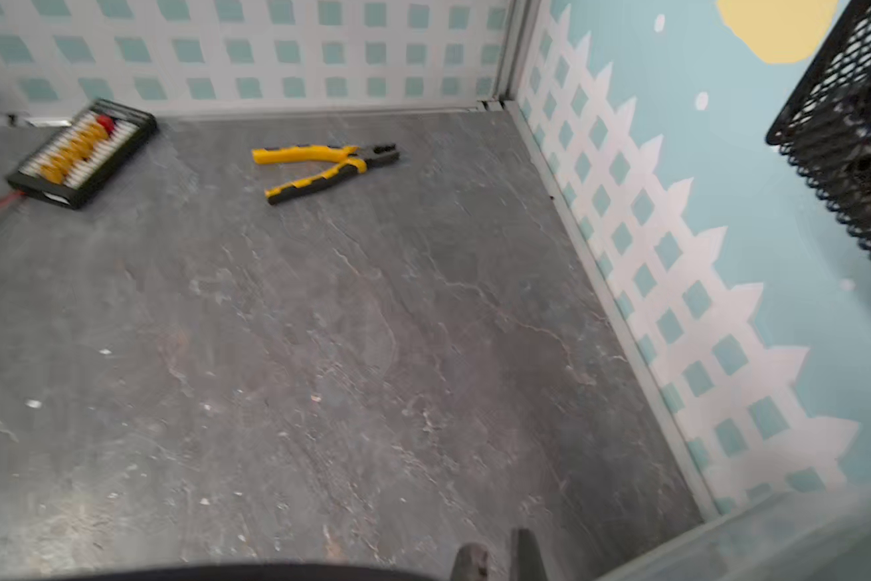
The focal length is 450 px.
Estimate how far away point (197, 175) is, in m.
0.520
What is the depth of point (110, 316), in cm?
41.9
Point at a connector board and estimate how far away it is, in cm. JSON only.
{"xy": [69, 167], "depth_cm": 46.9}
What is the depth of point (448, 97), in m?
0.740
